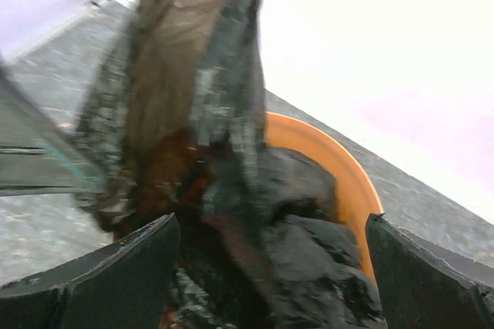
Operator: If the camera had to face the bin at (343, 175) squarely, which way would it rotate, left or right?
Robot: right
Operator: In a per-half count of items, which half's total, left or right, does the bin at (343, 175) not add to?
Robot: left
